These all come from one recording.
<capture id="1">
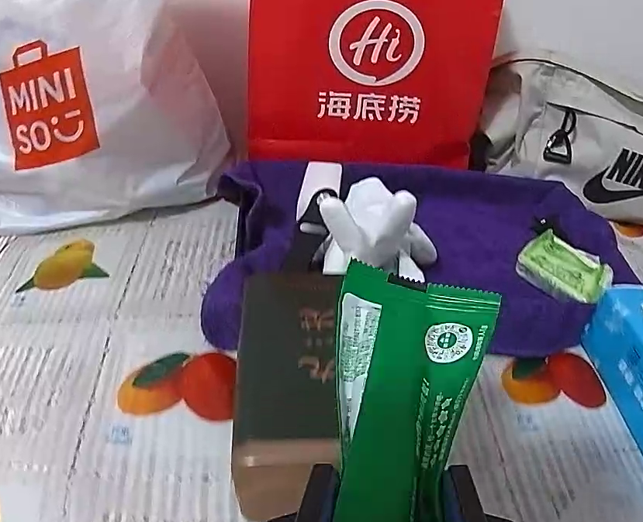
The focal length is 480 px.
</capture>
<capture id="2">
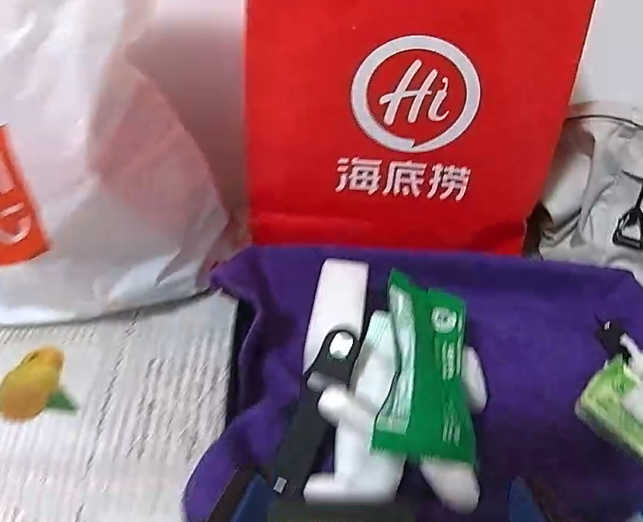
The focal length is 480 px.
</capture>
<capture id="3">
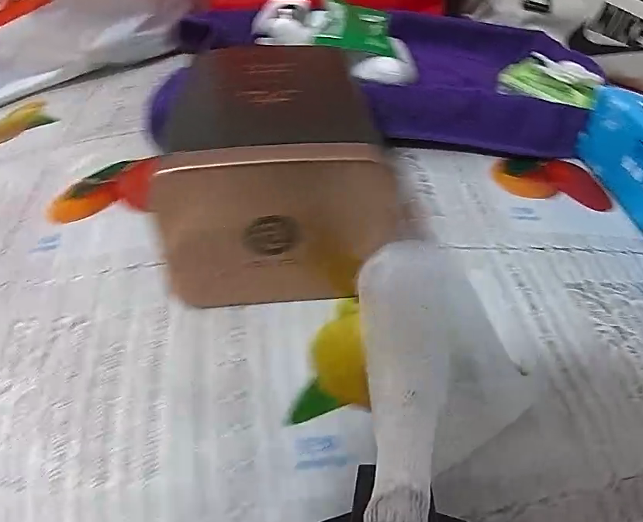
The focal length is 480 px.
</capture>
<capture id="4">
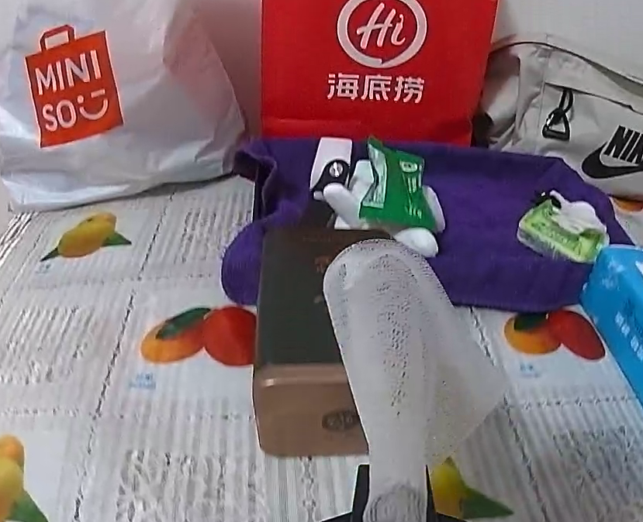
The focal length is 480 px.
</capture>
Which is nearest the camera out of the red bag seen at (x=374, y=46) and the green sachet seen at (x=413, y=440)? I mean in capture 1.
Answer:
the green sachet
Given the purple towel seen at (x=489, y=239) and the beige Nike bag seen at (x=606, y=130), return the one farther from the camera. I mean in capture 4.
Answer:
the beige Nike bag
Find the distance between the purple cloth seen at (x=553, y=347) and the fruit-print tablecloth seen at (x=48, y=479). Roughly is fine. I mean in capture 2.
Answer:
15 inches
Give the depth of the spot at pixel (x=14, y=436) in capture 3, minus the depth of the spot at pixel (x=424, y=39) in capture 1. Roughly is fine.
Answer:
-11 inches
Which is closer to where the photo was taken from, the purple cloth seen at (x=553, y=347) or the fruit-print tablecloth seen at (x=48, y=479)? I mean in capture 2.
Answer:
the fruit-print tablecloth
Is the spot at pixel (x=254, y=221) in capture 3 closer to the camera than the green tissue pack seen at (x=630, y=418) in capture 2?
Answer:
yes
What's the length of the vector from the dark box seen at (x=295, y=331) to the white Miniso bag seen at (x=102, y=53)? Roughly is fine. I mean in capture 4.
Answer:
11 inches
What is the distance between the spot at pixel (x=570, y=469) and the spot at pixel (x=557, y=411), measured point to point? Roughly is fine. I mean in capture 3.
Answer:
1 inch
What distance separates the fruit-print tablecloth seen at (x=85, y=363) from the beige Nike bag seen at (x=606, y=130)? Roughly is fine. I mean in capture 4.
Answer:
22 inches
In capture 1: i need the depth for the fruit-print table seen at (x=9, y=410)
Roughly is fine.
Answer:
10 inches
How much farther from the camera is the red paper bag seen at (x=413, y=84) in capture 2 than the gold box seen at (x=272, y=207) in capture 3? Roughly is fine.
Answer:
6 inches
